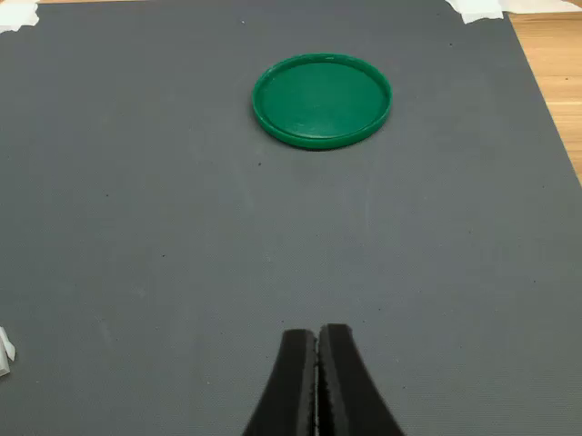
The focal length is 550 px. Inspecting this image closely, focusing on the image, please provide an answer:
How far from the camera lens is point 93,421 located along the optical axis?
229 millimetres

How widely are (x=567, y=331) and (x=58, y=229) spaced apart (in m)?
0.255

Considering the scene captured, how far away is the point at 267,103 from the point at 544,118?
0.557ft

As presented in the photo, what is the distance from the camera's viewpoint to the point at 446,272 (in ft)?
0.887

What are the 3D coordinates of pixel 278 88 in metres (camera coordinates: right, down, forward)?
(-0.008, -0.085, 0.363)

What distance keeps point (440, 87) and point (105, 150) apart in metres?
0.215

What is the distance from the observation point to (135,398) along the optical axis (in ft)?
0.771

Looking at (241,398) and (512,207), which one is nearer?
(241,398)

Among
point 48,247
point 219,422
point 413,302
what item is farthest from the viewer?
point 48,247

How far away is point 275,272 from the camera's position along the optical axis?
0.274 metres

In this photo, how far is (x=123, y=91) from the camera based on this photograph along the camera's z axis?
371mm

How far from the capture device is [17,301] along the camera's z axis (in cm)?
26.8

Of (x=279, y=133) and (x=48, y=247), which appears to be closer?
(x=48, y=247)

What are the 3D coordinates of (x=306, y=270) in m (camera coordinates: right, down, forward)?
(0.007, 0.026, 0.274)

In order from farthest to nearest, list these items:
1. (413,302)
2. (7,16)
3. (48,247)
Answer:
1. (7,16)
2. (48,247)
3. (413,302)

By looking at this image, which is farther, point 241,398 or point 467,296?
point 467,296

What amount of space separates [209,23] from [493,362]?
31.5cm

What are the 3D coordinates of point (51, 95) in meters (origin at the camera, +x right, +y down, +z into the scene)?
(-0.159, -0.081, 0.370)

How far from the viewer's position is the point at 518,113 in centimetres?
34.3

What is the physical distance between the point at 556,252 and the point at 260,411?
20.1cm

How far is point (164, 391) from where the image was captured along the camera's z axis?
236 millimetres

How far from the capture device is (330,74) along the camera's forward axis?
37.0 centimetres

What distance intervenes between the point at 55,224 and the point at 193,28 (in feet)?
0.641
